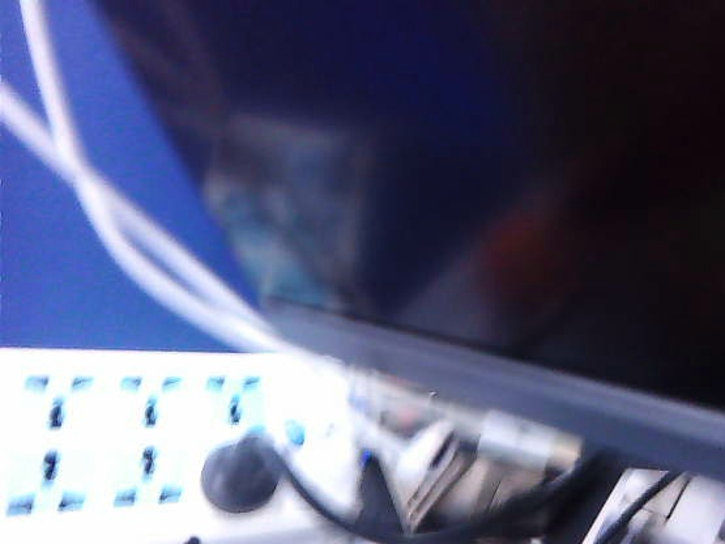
Increasing the gripper's distance from the black plug at (238, 474) requires a lateral move to the right.
Looking at the white power strip at (144, 430), you'd find the gripper off to the right in this shot.
